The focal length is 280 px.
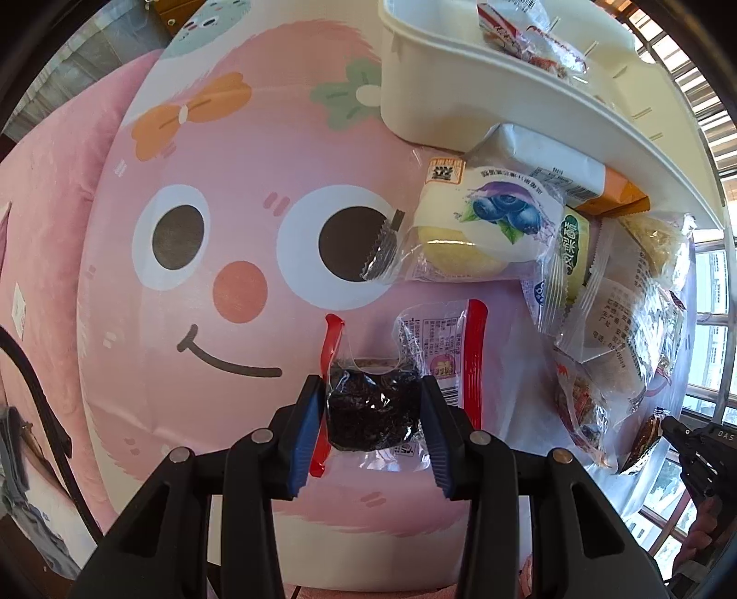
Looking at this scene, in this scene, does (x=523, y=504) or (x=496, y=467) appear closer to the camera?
(x=496, y=467)

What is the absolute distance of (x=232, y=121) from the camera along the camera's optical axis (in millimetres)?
140

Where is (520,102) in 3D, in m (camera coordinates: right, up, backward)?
(0.064, 0.087, -0.081)

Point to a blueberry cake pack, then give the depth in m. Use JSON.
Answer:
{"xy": [479, 240], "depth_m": 0.107}

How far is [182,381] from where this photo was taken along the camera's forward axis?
0.475ft

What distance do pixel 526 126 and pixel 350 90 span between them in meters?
0.11

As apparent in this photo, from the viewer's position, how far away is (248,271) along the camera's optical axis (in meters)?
0.14

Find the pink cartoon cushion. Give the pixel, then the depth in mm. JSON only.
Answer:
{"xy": [184, 277], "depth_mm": 143}

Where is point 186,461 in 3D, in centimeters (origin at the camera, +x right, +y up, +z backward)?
(-5.1, -4.2, -6.0)

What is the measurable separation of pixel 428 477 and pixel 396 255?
13.6cm

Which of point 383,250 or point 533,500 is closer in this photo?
point 533,500

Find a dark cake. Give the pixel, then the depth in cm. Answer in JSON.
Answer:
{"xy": [376, 413], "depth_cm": 10.5}

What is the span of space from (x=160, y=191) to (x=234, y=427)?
16.0cm

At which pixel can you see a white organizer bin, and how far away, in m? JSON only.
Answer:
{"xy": [461, 79], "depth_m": 0.076}

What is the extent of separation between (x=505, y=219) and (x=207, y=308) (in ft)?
0.52

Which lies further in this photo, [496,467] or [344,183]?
[344,183]

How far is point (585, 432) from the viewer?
0.12 meters

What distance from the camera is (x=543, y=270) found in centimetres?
10.6

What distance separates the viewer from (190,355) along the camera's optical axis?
14.4 centimetres

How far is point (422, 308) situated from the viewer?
0.12 metres

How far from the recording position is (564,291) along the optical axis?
118 millimetres
